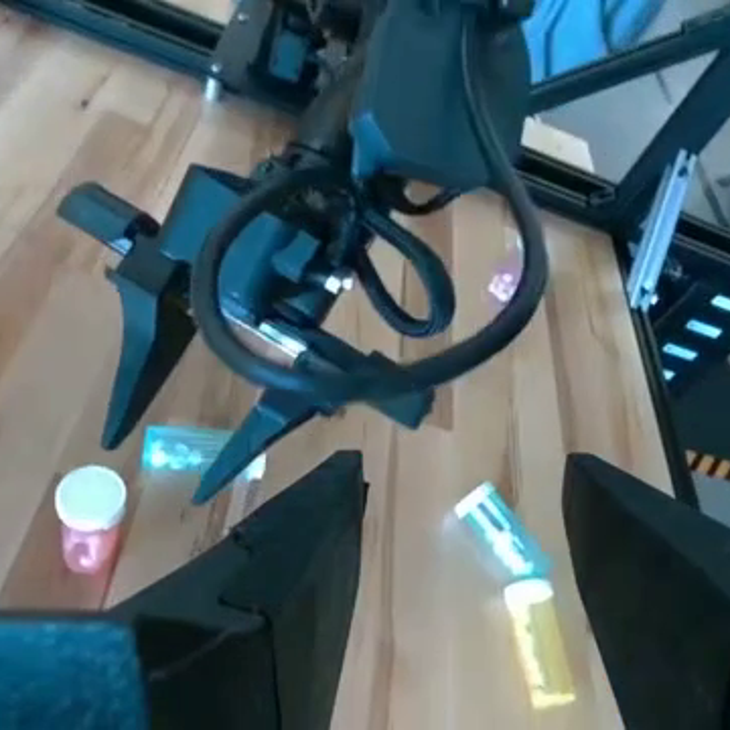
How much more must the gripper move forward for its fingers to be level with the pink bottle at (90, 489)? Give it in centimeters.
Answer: About 14.0 cm
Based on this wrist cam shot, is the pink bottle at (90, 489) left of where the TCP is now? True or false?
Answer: True
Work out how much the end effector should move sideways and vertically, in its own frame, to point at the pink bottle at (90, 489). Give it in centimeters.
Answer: Left 14.5 cm; down 8.3 cm
